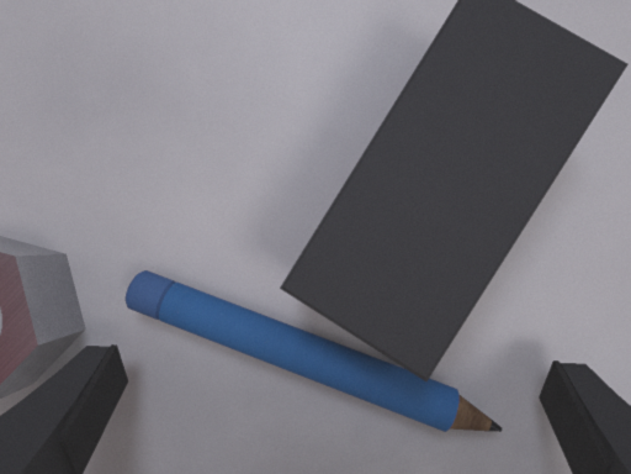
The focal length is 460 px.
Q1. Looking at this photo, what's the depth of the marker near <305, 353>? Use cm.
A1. 11.5

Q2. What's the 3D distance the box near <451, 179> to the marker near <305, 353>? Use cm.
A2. 5.6

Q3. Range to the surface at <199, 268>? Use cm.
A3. 12.8

